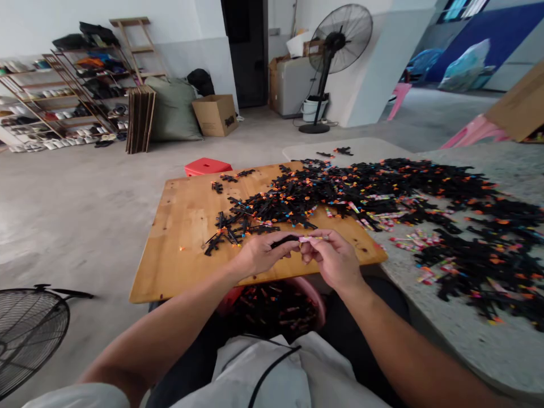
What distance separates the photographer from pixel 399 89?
2.481 meters

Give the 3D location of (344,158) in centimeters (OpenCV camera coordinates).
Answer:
(37.7, -31.9, 100.3)

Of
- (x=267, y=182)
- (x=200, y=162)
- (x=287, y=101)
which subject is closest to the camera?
(x=267, y=182)

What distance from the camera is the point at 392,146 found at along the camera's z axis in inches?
46.66

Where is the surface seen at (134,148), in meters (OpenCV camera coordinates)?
(-1.861, -1.006, 2.257)

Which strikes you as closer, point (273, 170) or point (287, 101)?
point (273, 170)

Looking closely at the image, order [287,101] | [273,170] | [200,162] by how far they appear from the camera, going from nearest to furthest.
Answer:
1. [273,170]
2. [200,162]
3. [287,101]

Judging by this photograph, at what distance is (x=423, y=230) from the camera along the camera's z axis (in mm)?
615

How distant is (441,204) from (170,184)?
1.105 meters

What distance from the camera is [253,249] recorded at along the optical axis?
31.5cm

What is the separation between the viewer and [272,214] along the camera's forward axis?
60.6 cm

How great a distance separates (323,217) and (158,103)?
3064mm

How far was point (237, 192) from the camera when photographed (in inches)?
29.23

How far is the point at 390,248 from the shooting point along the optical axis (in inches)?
21.70

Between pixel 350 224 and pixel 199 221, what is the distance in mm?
508

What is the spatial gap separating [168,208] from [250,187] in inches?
13.92

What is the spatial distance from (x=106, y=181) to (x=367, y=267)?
242.4 cm

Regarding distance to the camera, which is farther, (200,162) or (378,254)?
(200,162)

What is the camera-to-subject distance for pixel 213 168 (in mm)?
1182

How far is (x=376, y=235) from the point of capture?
590 millimetres

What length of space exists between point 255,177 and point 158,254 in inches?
21.90

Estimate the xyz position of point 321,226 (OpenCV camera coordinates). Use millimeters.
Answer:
(157, 98, 606)

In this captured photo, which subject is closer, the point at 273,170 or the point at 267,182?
the point at 267,182
